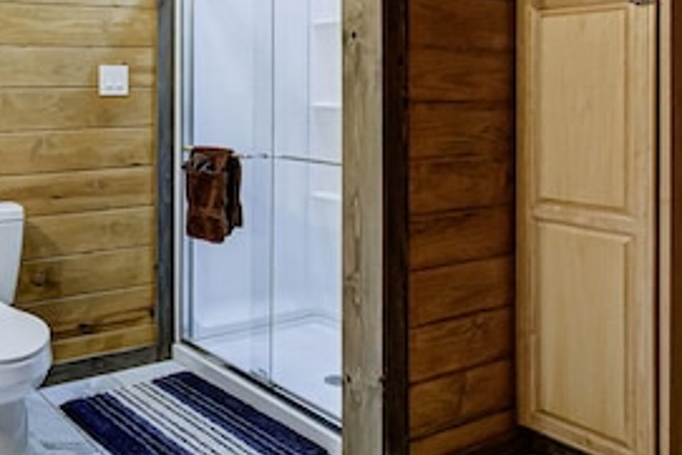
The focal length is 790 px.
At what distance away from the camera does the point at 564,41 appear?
93.8 inches

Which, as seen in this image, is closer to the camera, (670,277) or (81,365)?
(670,277)

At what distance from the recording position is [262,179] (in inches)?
127

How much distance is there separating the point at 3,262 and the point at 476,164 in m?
1.60

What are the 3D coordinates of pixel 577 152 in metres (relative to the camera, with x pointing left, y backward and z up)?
(-0.65, -2.41, 0.23)

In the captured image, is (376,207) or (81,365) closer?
(376,207)

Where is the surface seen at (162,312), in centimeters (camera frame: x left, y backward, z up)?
(75, -330, -35)

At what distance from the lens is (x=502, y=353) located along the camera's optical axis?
8.70 feet

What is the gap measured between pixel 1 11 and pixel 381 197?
1.56 m

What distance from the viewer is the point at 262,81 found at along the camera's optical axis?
3.17 meters

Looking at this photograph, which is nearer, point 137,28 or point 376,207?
point 376,207

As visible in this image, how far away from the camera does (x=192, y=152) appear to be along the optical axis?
312cm

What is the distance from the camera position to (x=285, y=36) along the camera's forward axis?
10.2 feet

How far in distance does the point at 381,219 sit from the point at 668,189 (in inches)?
28.5

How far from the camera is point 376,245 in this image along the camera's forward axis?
227 cm

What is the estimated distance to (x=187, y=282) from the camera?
11.0ft

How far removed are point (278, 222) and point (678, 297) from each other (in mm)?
1500

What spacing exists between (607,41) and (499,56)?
0.31m

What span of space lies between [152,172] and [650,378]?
1.86 meters

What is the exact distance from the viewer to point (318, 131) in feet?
10.5

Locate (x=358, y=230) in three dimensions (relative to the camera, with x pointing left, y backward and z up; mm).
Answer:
(-38, -2309, 0)
